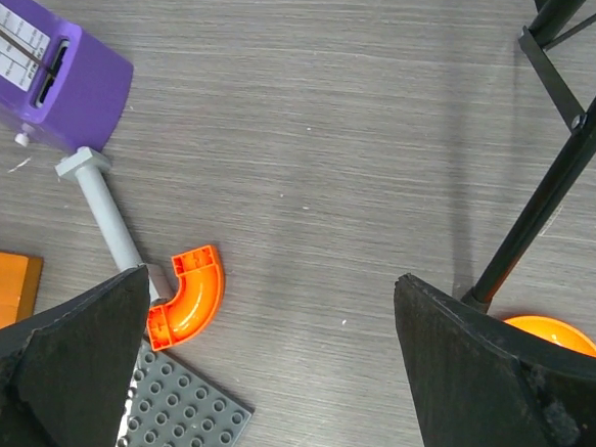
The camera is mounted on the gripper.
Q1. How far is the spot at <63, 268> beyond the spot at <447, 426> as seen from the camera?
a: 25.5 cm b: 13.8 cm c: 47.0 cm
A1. a

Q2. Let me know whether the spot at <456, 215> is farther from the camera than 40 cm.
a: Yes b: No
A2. b

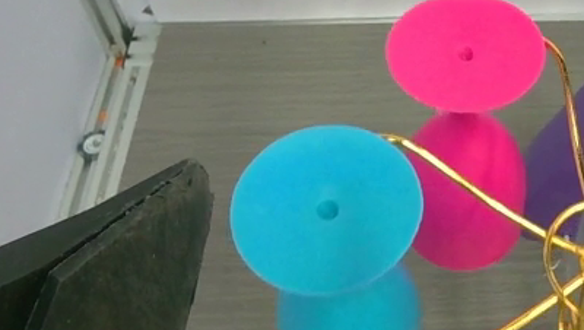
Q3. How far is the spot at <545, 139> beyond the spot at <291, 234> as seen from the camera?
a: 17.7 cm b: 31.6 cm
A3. b

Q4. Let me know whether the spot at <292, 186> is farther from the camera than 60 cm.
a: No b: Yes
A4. a

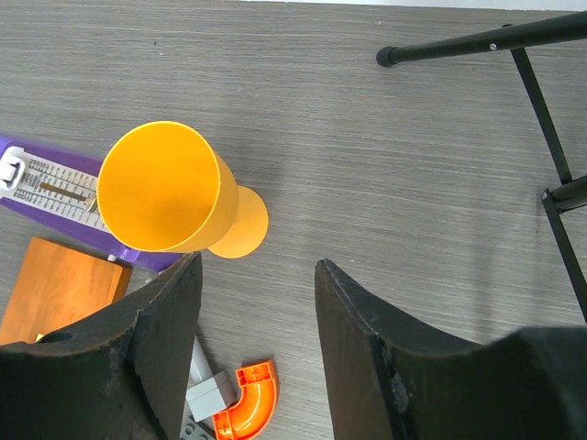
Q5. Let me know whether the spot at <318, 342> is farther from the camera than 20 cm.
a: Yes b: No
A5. a

